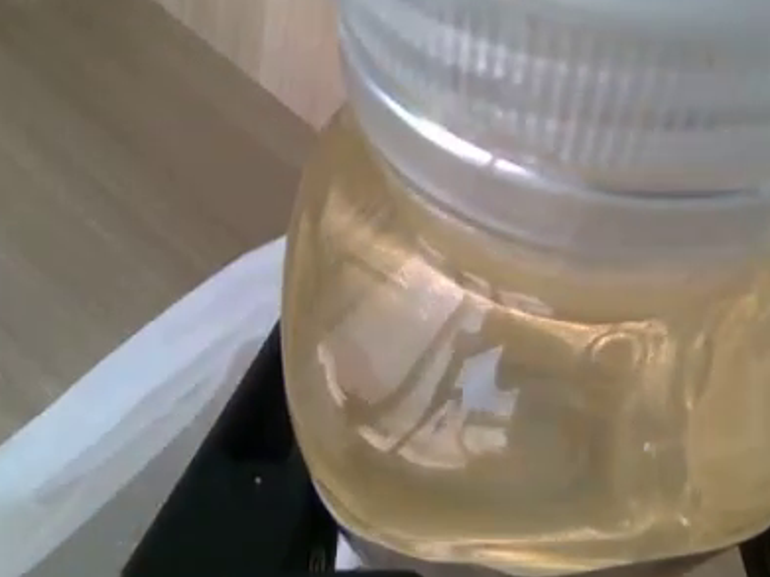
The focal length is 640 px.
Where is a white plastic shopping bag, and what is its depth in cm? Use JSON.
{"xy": [40, 485], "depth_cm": 28.9}
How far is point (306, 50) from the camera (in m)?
0.52
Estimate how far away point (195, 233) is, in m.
0.49
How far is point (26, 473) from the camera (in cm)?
28.8
